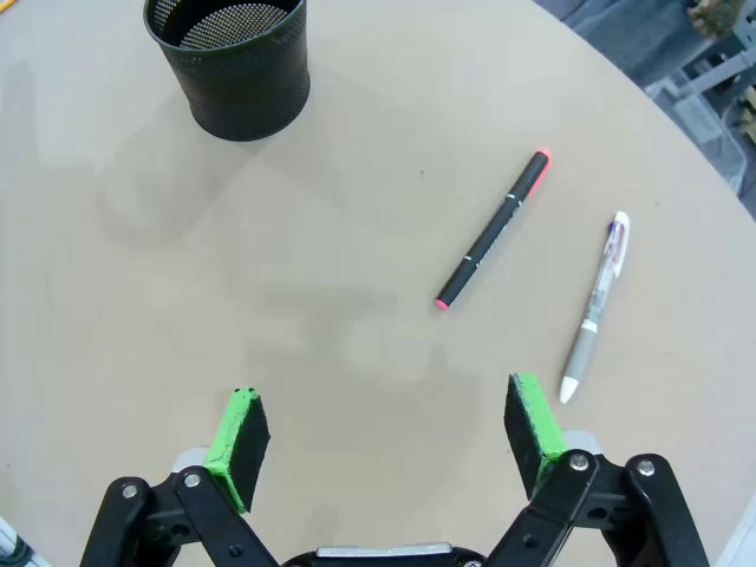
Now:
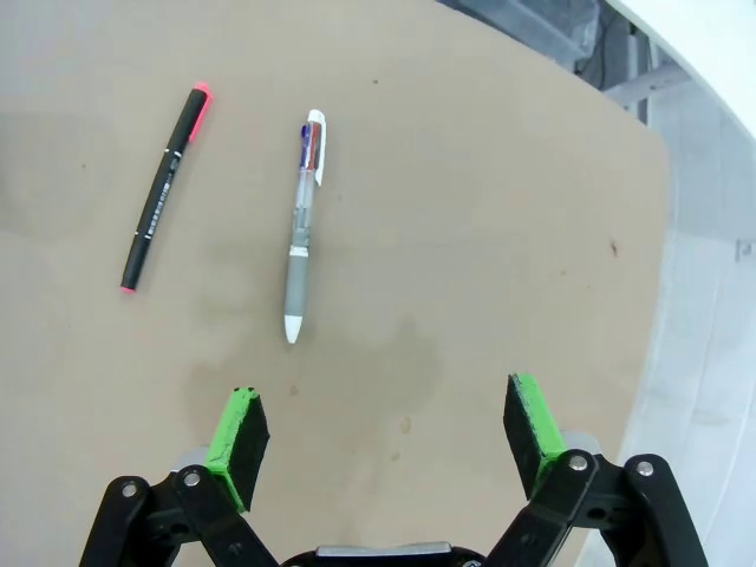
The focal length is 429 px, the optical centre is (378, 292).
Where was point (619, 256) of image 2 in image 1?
out of view
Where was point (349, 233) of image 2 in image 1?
[622, 323]
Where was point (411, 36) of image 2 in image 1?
[685, 174]
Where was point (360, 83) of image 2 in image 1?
[651, 201]
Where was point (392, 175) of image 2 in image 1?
[658, 287]
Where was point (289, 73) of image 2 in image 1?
[607, 171]
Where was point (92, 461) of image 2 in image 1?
[323, 456]
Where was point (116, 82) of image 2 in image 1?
[467, 108]
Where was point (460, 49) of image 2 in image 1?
[711, 197]
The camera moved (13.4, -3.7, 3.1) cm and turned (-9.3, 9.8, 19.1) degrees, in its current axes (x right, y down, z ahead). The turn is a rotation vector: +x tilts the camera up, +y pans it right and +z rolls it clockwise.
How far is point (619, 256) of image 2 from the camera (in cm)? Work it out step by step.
Same point in image 1: out of view, so can't triangulate
Depth by eye ≈ 32.8 cm
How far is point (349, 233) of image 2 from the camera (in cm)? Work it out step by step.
Same point in image 1: (622, 323)
Lens distortion: too large to triangulate
Depth by eye ≈ 26.1 cm
